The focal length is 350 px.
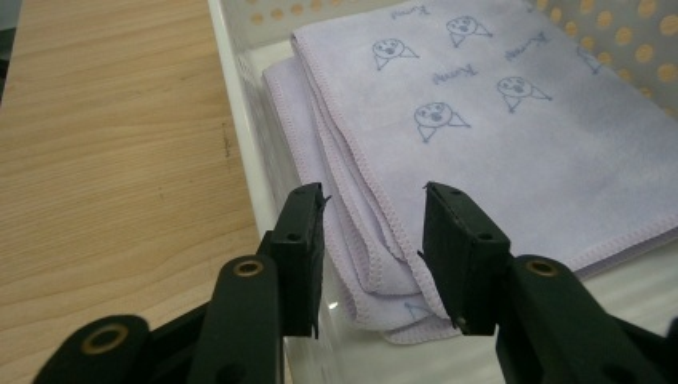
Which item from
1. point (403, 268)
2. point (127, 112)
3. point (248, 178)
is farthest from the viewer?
point (127, 112)

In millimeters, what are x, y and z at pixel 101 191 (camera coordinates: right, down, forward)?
(-147, -1, 212)

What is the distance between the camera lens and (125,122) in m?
0.24

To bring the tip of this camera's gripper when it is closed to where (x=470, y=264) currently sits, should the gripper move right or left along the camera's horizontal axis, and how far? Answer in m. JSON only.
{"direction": "right", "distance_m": 0.019}

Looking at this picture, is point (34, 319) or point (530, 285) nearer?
point (530, 285)

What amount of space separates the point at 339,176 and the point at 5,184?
215 millimetres

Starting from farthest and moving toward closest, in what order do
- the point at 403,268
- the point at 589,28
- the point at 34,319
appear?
the point at 589,28
the point at 34,319
the point at 403,268

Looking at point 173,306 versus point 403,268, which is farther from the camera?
point 173,306

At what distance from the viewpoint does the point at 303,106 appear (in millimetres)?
208

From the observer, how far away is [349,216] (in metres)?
0.17

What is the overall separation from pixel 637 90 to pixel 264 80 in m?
0.21

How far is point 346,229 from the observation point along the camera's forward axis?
167 mm

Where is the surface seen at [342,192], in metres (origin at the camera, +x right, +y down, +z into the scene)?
(0.002, 0.000, 0.172)

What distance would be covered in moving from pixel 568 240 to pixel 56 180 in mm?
291

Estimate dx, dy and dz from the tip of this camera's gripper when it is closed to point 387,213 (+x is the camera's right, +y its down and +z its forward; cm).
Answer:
(1.3, 0.2, 4.8)

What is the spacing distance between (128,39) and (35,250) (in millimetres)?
182

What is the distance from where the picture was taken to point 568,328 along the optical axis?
5.4 cm

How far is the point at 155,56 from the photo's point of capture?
27.2 centimetres

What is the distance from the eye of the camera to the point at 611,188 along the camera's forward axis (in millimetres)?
163

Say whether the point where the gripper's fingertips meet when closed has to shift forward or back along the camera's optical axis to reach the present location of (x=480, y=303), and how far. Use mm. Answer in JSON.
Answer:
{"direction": "back", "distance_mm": 37}

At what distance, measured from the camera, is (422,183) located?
0.17m

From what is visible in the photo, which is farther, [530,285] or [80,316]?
[80,316]

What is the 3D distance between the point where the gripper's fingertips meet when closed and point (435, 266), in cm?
2.8

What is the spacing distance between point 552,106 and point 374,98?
0.10 metres

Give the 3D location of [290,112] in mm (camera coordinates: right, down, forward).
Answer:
(-30, -48, 209)

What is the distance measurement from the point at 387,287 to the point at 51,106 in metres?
0.27

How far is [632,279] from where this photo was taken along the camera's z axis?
0.563 feet
